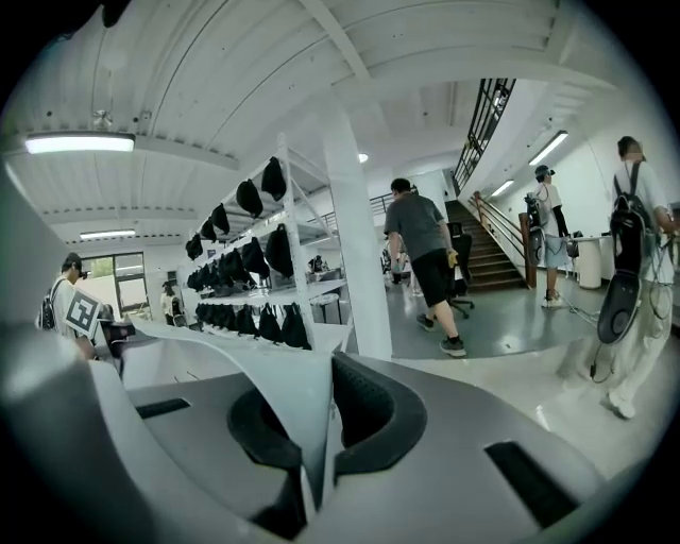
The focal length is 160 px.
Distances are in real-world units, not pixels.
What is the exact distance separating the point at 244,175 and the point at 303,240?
58.43 inches

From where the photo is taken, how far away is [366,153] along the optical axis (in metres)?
4.630

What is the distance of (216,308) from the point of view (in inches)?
54.64

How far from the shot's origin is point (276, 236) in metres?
0.764

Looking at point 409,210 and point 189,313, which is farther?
point 189,313

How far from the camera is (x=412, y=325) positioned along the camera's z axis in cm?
178.3

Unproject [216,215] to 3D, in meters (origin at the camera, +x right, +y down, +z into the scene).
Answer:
(-0.941, -0.467, 1.051)

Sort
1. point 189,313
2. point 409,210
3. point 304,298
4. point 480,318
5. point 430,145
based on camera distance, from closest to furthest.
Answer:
point 304,298 → point 409,210 → point 480,318 → point 189,313 → point 430,145

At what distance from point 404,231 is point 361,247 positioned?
487 mm

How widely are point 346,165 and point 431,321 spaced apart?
1.744 meters

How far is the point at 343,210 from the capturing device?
113.3 centimetres

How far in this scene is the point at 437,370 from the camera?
106.0cm

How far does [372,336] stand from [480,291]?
2.474m

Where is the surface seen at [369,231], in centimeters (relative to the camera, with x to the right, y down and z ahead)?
(23.7, -31.2, 112.0)

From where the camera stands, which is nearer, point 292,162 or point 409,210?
point 292,162

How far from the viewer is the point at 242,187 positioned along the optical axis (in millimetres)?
852

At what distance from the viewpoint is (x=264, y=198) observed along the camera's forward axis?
126.9 centimetres

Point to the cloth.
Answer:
[277,398]
